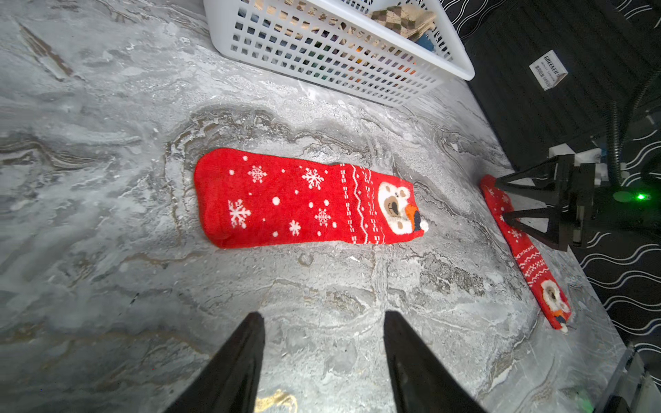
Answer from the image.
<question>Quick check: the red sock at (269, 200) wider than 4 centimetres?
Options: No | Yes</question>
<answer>Yes</answer>
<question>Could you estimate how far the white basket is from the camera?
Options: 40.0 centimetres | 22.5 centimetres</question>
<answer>22.5 centimetres</answer>
